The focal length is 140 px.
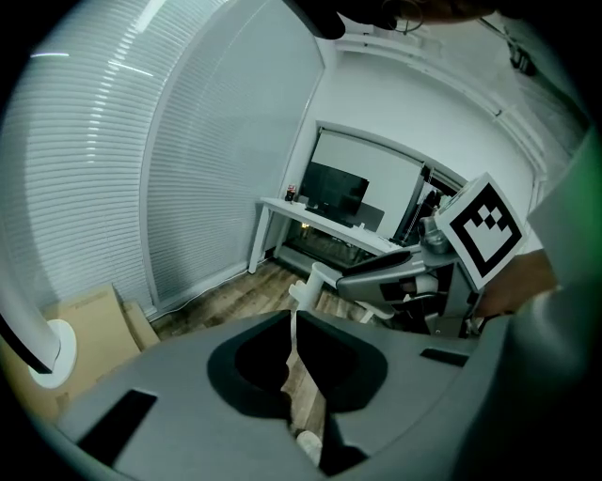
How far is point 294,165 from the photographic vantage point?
4.819ft

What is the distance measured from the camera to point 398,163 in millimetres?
1325

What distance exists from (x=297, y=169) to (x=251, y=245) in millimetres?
1017

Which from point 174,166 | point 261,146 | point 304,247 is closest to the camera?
point 174,166

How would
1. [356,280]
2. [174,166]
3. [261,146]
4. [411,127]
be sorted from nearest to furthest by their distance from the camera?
[356,280]
[174,166]
[261,146]
[411,127]

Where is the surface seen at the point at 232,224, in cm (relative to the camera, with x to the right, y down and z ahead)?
(-51.7, -12.3, 104.1)

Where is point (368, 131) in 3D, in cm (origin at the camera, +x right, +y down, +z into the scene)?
(75.8, -119.8, 123.6)

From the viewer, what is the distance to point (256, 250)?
1308 mm

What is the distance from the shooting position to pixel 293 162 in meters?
1.417

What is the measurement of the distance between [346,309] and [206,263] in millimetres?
1354

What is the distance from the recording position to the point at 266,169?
1.106 metres

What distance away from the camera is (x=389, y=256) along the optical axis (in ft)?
0.538

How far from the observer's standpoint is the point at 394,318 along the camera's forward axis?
4.419 ft

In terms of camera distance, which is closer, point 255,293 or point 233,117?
point 233,117

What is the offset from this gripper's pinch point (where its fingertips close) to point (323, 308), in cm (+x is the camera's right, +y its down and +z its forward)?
(21.9, 60.1, 114.4)

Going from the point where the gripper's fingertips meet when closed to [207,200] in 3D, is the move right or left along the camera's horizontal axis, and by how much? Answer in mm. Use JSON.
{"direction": "left", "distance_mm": 556}

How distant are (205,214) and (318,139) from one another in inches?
64.30

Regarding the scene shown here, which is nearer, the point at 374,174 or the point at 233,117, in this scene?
the point at 233,117

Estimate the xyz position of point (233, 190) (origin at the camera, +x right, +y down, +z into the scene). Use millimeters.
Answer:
(-453, -345, 901)

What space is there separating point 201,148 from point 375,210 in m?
1.502

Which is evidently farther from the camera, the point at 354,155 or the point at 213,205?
the point at 354,155

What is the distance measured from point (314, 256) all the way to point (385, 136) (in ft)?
5.945

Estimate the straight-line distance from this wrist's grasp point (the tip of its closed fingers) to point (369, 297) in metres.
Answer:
0.067

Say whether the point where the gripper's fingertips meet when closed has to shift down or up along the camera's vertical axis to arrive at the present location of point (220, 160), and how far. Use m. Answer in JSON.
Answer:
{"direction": "up", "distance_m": 0.518}

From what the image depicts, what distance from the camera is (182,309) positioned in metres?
0.735

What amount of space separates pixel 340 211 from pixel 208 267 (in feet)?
4.204

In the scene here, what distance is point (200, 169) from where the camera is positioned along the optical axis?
0.616m
